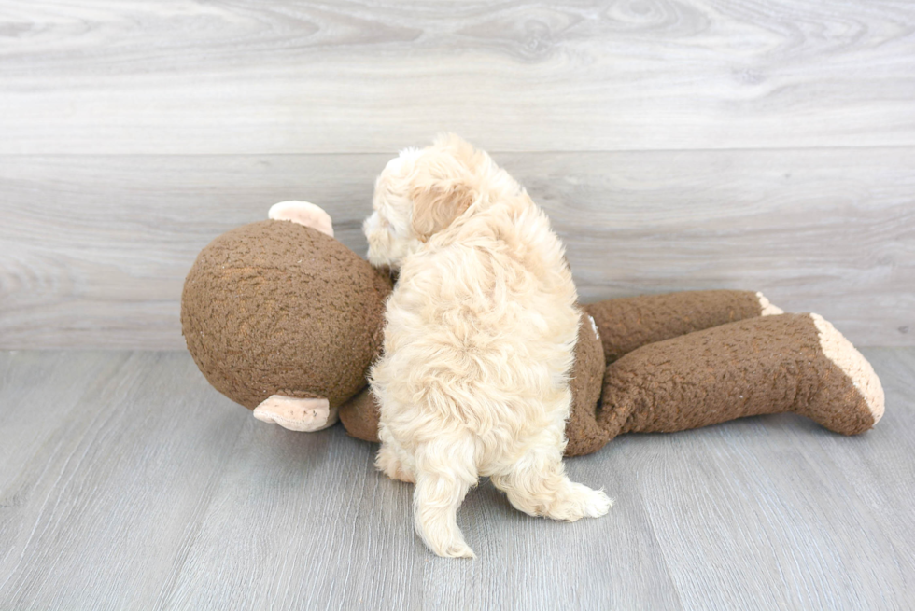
Q1. Could you tell me how long the fluffy puppy at <471, 340> is in the real world, in cm?
A1. 29.0 centimetres

Q2. 30 centimetres wide hole, the fluffy puppy at <471, 340> pass or not
A2. yes

Q3. please estimate depth for the fluffy puppy at <471, 340>
Use cm.
A3. 55.2 centimetres

